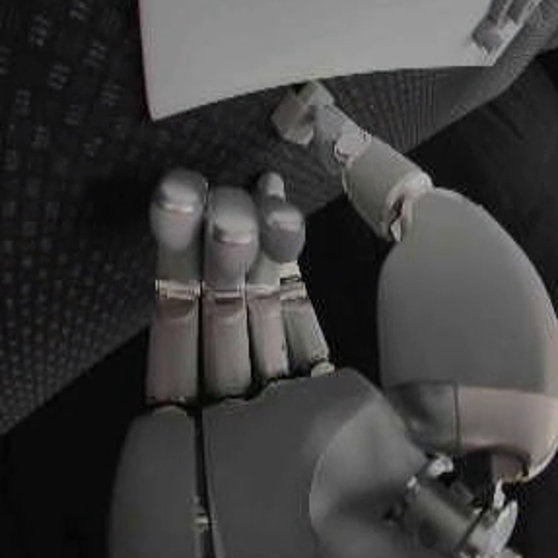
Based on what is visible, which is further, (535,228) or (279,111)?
(535,228)

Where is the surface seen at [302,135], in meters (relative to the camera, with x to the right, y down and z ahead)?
(0.010, -0.056, 0.119)

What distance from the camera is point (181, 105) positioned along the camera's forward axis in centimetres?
8.0

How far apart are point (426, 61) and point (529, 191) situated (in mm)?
1220

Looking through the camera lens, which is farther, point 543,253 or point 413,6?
point 543,253

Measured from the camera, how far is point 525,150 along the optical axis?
852mm

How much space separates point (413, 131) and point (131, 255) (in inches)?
11.89

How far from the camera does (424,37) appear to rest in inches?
4.32

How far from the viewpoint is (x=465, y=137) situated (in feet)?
2.73

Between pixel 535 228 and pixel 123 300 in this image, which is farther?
pixel 535 228

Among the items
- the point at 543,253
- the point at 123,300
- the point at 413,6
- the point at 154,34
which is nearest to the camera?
the point at 154,34

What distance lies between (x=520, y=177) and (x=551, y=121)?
0.76 metres

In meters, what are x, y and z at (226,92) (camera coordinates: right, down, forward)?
(-0.021, -0.053, 0.085)

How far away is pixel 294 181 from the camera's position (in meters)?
0.19

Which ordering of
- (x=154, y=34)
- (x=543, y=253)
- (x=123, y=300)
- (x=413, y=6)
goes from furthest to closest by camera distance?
1. (x=543, y=253)
2. (x=123, y=300)
3. (x=413, y=6)
4. (x=154, y=34)

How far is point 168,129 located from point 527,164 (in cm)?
149.2

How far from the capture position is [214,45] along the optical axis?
6.7cm

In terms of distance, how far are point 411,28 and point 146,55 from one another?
0.418 ft

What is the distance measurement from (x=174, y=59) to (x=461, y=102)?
40.9cm

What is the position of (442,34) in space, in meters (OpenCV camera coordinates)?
(0.101, -0.125, 0.113)

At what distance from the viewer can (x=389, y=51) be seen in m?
0.11

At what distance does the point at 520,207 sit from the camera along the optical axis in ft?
2.48

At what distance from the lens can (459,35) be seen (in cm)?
12.3
